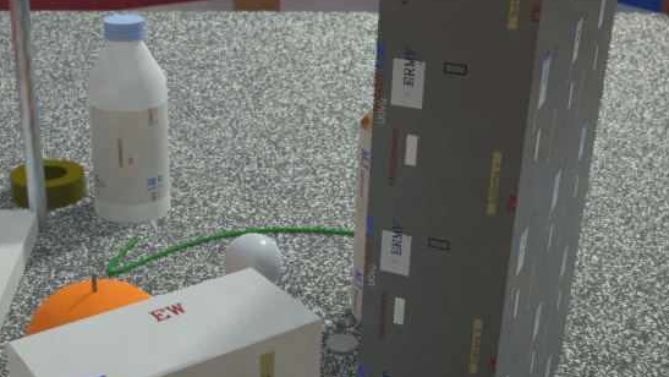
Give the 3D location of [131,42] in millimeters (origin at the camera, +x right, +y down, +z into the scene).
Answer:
(-148, -107, 689)

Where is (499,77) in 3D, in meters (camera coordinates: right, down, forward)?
(0.053, -0.036, 0.315)

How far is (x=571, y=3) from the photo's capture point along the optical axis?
1.172 ft

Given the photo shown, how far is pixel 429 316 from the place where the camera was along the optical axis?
35.7 centimetres

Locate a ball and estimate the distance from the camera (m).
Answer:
[253,256], 0.613 m

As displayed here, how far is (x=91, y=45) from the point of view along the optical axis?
1.20 m

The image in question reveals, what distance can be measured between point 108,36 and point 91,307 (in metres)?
0.28

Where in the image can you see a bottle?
(129, 126)

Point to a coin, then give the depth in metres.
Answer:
[343, 343], 0.581 metres

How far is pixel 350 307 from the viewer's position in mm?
624

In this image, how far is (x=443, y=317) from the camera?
35.5 centimetres

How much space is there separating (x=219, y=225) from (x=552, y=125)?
401mm

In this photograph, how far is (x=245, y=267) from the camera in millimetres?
612

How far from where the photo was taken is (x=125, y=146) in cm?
70.1

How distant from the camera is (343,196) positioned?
78.9cm
